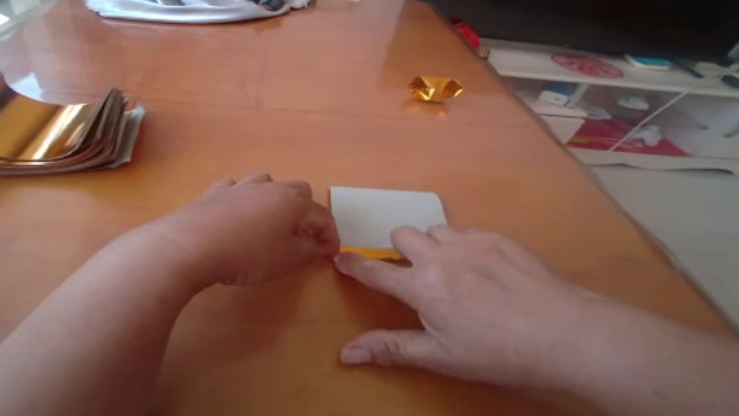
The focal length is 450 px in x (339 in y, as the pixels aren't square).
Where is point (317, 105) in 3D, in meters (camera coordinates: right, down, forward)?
(-0.065, -0.169, 0.557)

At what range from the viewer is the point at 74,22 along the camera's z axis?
1121 millimetres

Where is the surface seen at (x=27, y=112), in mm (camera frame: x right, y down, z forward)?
(-321, -112, 384)

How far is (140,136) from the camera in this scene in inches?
17.47

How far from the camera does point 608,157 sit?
1.995 metres

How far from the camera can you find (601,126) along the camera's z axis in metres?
1.917

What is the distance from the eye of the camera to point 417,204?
0.442m

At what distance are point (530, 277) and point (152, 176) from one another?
0.322 meters

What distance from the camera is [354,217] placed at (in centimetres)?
41.6

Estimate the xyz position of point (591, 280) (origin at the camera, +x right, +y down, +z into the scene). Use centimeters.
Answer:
(17.6, 7.0, 42.1)

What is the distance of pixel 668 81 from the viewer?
1.615 m

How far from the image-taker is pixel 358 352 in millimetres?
321

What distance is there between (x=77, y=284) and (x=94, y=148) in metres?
0.205

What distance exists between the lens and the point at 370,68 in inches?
26.58
